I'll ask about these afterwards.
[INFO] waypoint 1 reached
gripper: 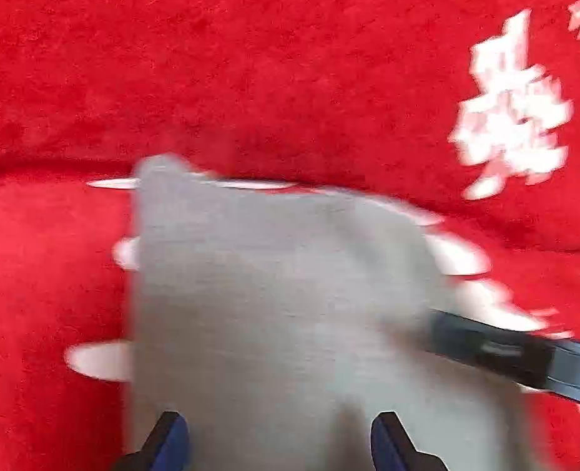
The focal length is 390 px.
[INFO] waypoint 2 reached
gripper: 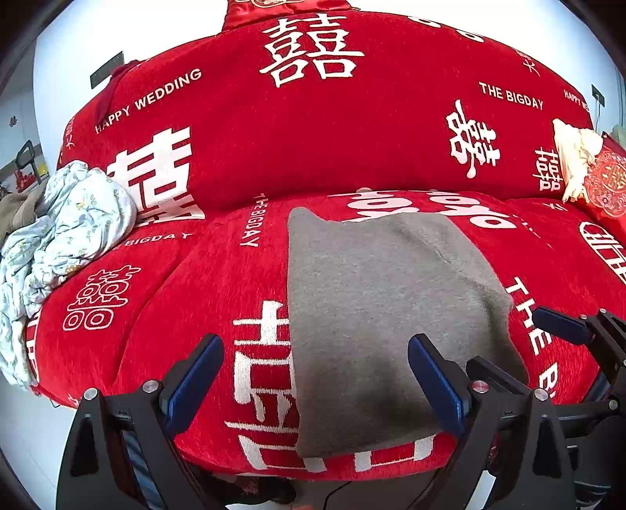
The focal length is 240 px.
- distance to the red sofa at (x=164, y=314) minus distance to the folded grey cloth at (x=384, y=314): 95 millimeters
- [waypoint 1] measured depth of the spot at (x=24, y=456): 130 millimeters
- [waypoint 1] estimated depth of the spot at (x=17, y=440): 135 millimeters
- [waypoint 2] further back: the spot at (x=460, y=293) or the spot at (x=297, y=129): The spot at (x=297, y=129)
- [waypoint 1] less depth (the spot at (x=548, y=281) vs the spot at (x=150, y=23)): The spot at (x=150, y=23)
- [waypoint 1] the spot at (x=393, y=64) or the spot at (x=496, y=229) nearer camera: The spot at (x=393, y=64)
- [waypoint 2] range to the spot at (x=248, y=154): 498 millimeters
